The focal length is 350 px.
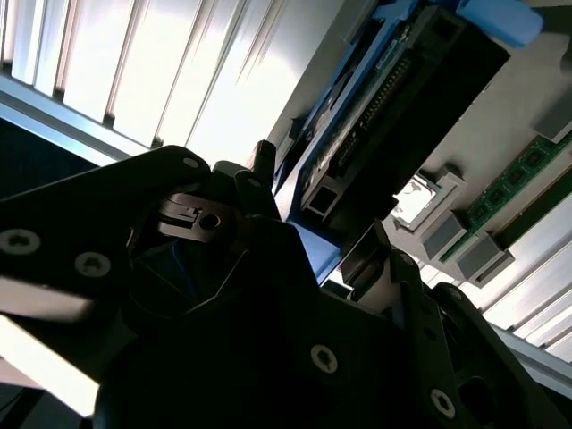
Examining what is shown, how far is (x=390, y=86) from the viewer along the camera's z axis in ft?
0.307

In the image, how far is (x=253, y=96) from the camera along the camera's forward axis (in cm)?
24.9

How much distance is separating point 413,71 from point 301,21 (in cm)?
15.9

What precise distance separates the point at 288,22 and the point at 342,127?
0.144 meters

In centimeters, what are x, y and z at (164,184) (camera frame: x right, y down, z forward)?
(-3.1, -0.7, 9.2)

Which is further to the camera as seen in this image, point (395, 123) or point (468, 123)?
point (468, 123)

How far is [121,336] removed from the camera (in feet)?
0.210

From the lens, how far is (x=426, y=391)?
0.216ft

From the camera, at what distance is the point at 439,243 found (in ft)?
0.874

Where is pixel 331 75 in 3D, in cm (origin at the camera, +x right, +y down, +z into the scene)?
(3.0, -9.1, 23.3)

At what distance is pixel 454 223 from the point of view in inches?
10.26

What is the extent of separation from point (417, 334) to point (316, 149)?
78 millimetres

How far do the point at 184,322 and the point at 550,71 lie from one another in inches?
10.26

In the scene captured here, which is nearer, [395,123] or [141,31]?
[395,123]

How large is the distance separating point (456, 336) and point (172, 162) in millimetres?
97

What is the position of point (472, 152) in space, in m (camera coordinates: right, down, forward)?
(0.131, -0.042, 0.246)

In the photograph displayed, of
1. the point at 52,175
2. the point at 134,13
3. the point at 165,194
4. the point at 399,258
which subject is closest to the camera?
the point at 165,194

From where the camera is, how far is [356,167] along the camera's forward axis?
0.337 feet

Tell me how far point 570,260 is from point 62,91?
1.392 feet

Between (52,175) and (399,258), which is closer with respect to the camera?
(399,258)

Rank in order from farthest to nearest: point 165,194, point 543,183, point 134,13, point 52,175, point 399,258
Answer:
point 52,175 → point 543,183 → point 134,13 → point 399,258 → point 165,194

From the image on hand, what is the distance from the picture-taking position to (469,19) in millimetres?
77

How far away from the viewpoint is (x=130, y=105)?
261mm
